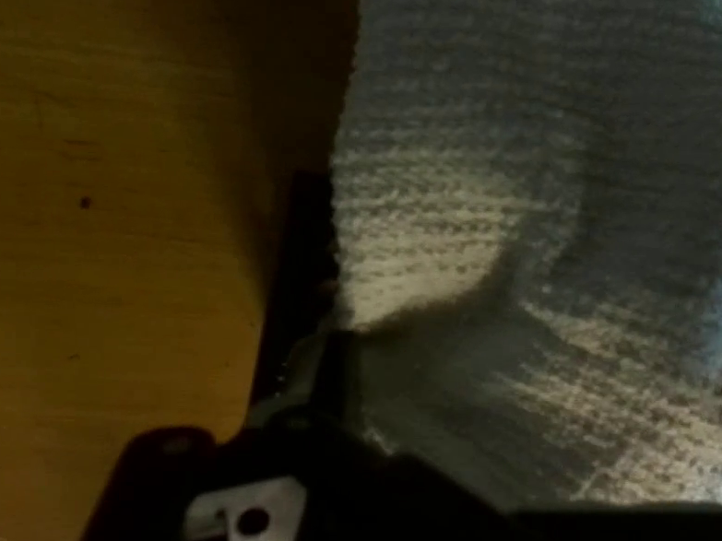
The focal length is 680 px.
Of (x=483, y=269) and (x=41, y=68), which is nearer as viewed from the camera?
(x=483, y=269)

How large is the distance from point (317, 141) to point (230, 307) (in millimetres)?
80

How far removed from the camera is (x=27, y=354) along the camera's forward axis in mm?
292

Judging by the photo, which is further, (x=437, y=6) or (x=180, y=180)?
(x=180, y=180)

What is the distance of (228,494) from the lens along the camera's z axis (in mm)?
112

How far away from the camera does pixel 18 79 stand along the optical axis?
0.275 meters

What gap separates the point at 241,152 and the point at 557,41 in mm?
172

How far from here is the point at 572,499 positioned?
138 mm

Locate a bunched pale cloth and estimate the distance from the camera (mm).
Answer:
[562, 229], 140 mm

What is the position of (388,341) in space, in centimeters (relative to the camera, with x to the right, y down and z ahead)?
(0.6, 1.6, 15.5)

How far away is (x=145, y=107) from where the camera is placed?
11.00 inches

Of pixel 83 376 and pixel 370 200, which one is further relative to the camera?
pixel 83 376

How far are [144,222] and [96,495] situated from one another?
0.121 meters

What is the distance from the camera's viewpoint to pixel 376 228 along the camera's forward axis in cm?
14.4

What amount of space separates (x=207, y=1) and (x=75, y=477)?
20.7 cm

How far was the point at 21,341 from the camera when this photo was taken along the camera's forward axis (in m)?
0.291

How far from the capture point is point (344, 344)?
147 millimetres

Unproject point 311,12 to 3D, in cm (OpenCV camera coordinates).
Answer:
(-2.0, -10.5, 27.7)
